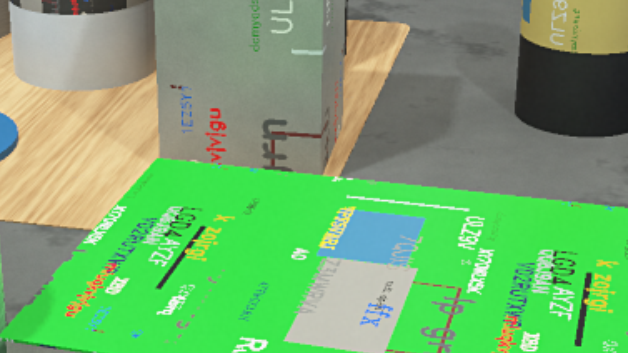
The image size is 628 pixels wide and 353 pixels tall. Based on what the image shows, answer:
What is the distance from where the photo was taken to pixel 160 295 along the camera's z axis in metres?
0.456

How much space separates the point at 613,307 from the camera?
1.491 ft

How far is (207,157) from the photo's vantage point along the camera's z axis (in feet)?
2.015

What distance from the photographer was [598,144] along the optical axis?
656 mm

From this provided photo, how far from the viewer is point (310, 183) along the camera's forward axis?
53.9 centimetres

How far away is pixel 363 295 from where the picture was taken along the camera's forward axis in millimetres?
458

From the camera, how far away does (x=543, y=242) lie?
19.54 inches
